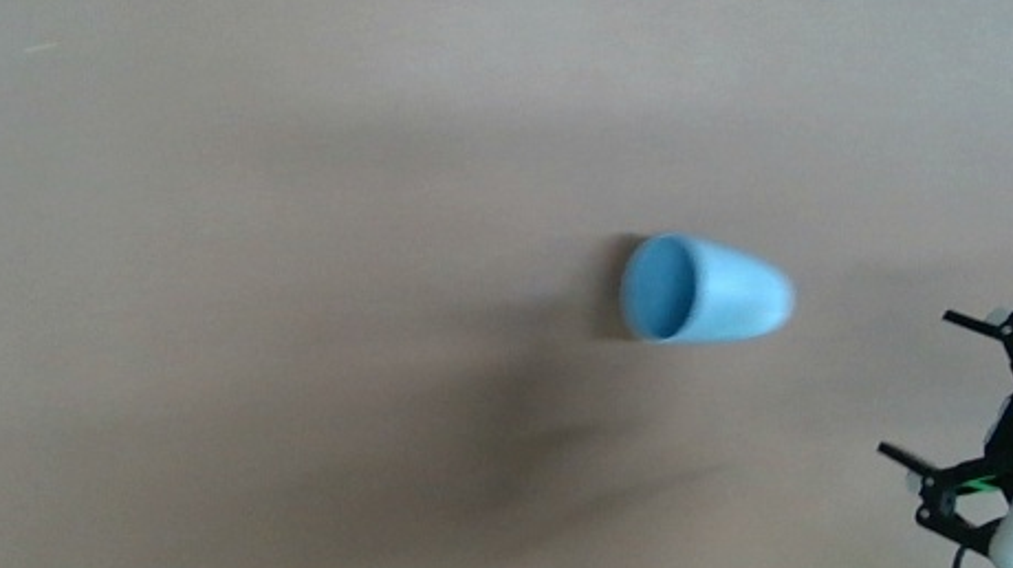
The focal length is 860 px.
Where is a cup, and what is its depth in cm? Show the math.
Position in the image: (701, 291)
Opposite edges: (706, 241), (706, 342)
Apparent size = 342 − 241 = 101 px
True size ≈ 7.4 cm
Distance = focal length × true size ÷ apparent size = 860 × 7.4 ÷ 101 = 63.0 cm
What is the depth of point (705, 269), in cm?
58.1
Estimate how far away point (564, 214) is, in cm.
60.7
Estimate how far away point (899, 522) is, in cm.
85.6
